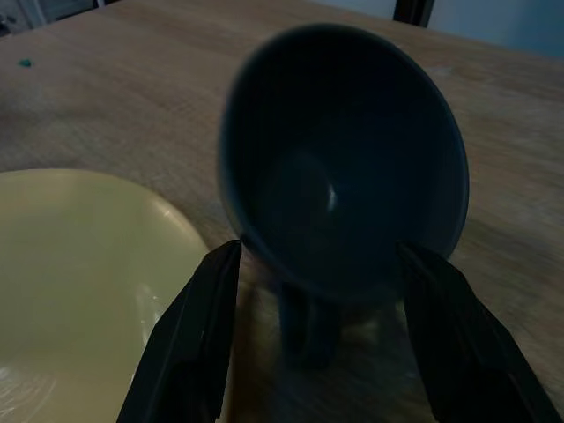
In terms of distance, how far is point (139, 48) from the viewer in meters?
0.322

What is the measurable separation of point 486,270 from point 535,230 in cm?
4.2

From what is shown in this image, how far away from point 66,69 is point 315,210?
0.847 feet

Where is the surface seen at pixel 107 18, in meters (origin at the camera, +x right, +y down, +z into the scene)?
(-0.181, -0.195, 0.369)

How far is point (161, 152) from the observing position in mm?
210

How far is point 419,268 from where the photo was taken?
0.091 metres

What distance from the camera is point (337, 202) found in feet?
0.517

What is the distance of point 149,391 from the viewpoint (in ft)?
0.199

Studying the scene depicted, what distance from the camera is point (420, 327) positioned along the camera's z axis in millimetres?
87

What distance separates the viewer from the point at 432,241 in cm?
13.7

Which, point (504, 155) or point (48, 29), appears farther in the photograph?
point (48, 29)

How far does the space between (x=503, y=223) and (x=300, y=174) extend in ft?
0.330

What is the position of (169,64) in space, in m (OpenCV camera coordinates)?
(-0.094, -0.118, 0.297)

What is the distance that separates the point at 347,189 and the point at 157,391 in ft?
0.389

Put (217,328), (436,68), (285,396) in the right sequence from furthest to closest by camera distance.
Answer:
(436,68)
(285,396)
(217,328)

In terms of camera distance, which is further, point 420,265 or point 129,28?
point 129,28

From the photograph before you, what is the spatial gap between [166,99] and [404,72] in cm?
17.7

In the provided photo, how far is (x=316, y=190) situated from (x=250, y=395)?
8.6 centimetres

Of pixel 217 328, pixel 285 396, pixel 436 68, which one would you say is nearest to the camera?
pixel 217 328

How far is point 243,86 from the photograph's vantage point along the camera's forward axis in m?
0.123

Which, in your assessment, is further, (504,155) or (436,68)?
(436,68)

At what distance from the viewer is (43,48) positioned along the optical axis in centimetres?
32.1

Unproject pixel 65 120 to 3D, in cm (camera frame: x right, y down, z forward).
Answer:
(-14.2, -5.7, 23.3)
